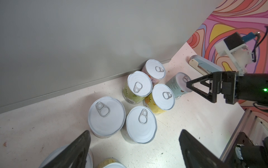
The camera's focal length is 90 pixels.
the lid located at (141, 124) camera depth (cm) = 21
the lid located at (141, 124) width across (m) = 0.07
